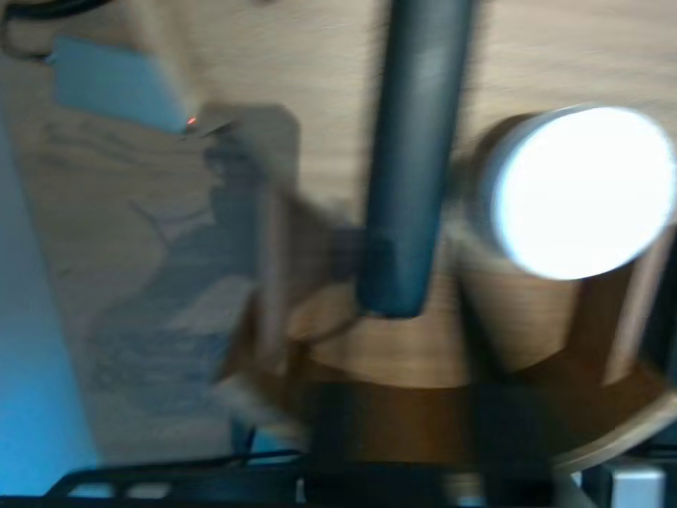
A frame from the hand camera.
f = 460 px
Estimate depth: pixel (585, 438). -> Close to 31.8 centimeters.
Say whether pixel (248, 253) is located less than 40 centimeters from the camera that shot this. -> No.
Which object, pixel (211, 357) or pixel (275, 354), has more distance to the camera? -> Pixel (211, 357) lies farther out.
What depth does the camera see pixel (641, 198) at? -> About 21.1 centimeters.
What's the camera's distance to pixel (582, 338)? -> Estimated at 37.8 centimeters.
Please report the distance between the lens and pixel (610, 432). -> I'd say 31.1 centimeters.
